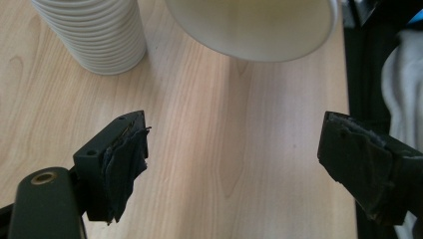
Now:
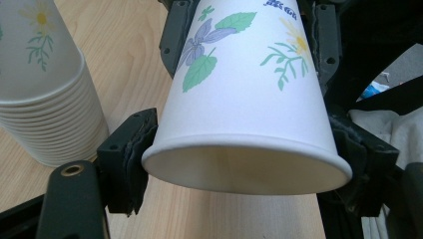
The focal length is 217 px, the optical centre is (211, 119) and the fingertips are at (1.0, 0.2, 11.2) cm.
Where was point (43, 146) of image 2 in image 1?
[86, 50]
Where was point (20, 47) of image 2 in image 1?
out of view
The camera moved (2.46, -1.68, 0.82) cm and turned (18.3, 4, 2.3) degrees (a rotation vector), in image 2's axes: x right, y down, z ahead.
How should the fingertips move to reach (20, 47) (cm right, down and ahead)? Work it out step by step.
In image 1: out of view, so can't triangulate
Estimated depth ~ 11.5 cm
Right of the camera = (x - centre x) * depth / focal length = (20 - 211) * 11.5 / 217 = -10.1 cm
Down from the camera = (y - centre y) * depth / focal length = (47 - 119) * 11.5 / 217 = -3.8 cm
Offset = (right, down, depth) - fingertips = (-10.1, -3.8, 11.5) - (1.0, 0.2, 11.2) = (-11.1, -4.0, 0.3) cm
Would the fingertips close on that exact spot? no
